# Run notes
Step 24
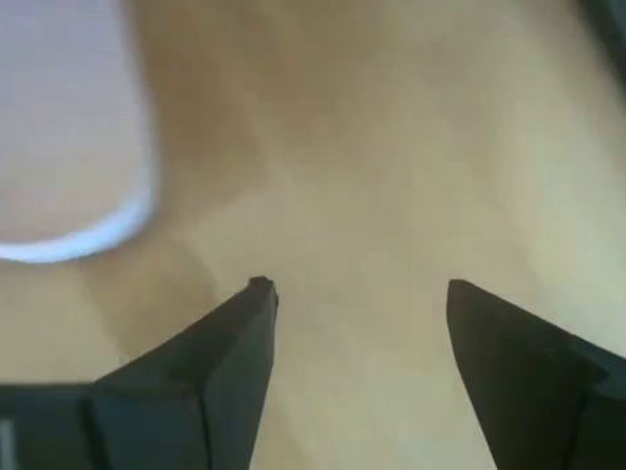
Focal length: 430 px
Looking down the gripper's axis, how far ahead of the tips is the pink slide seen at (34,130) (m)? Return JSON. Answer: {"value_m": 0.086}
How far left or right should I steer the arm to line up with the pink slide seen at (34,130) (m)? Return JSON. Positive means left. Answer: {"left_m": 0.133}
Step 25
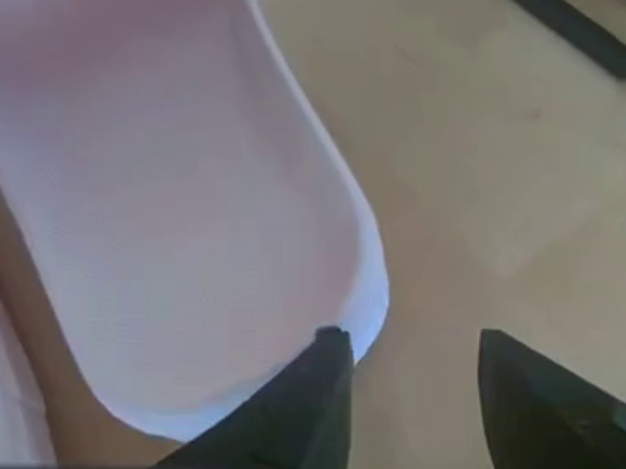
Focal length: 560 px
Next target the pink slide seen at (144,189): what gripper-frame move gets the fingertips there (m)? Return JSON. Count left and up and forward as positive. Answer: {"left_m": 0.074, "up_m": 0.021, "forward_m": 0.065}
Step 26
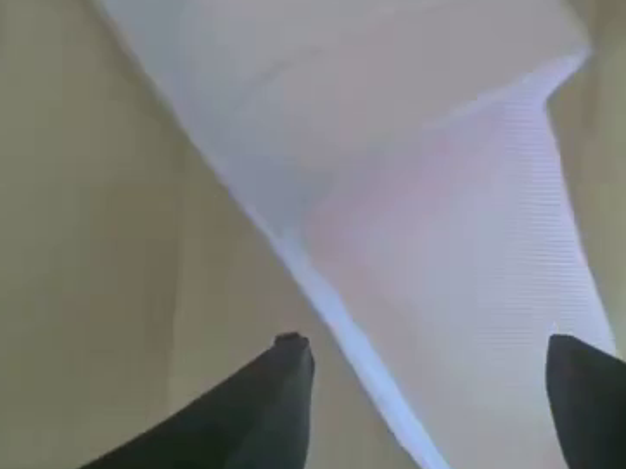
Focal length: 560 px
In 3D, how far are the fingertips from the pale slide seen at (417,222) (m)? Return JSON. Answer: {"value_m": 0.079}
